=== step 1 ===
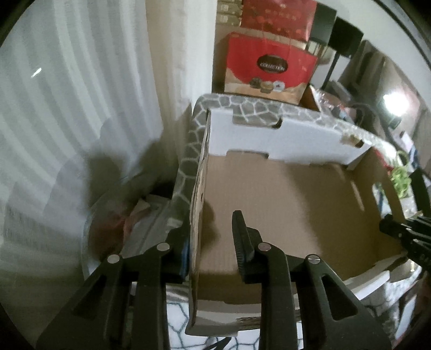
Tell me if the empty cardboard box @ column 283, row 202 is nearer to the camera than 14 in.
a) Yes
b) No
a
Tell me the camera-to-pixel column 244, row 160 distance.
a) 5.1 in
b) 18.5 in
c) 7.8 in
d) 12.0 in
c
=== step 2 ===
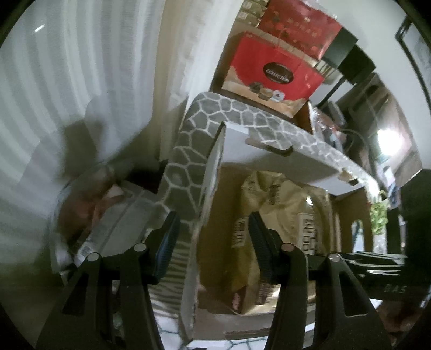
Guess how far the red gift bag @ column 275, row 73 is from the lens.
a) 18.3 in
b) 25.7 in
a
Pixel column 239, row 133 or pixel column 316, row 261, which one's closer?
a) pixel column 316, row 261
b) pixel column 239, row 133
a
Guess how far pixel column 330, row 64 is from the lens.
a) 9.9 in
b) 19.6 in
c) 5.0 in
b
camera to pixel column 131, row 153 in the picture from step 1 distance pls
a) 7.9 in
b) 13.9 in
b
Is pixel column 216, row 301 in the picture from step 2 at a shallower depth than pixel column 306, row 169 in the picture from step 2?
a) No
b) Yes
b
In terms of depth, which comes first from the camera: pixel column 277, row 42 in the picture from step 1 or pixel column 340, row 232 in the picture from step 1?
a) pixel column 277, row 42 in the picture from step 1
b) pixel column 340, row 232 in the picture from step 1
b
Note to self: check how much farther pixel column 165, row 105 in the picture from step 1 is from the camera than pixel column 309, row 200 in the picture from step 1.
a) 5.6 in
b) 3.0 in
a
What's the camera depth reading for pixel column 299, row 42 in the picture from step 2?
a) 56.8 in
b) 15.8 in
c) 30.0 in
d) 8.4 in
b
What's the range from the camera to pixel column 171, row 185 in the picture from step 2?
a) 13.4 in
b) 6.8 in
b
